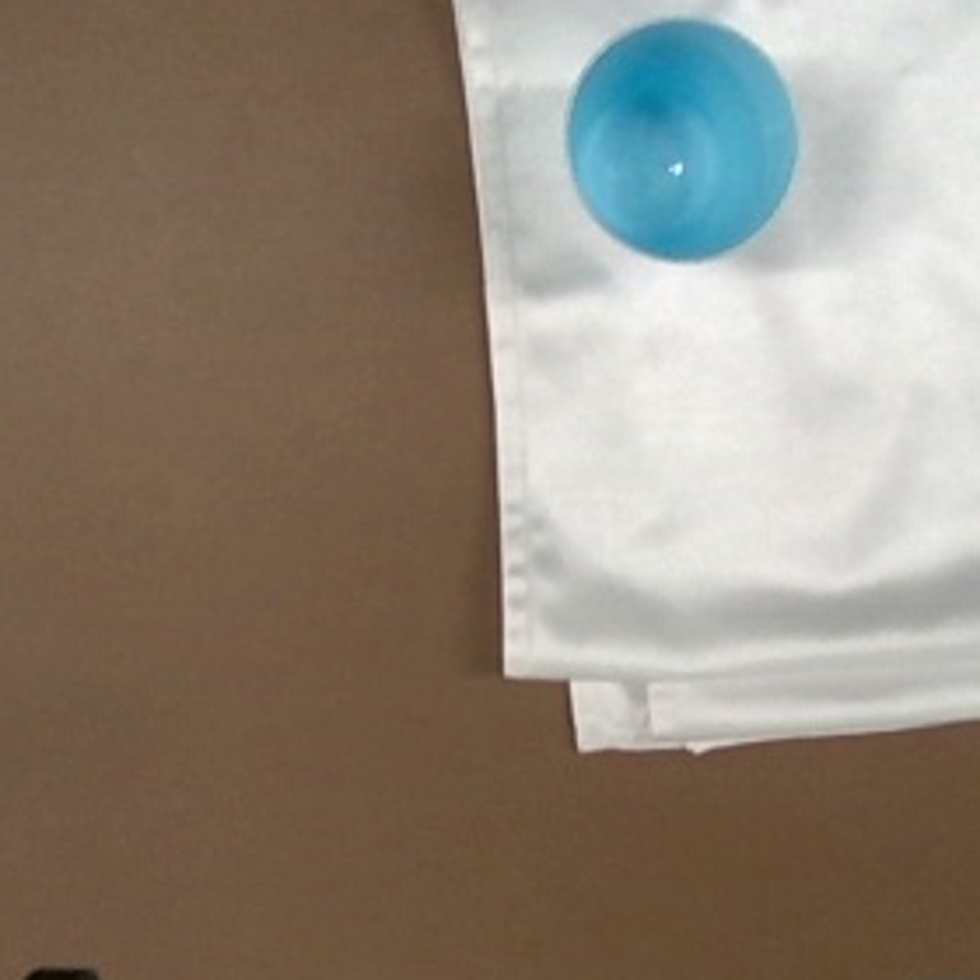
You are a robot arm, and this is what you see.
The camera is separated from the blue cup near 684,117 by 42.1 cm.
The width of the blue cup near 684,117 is 7.2 cm.
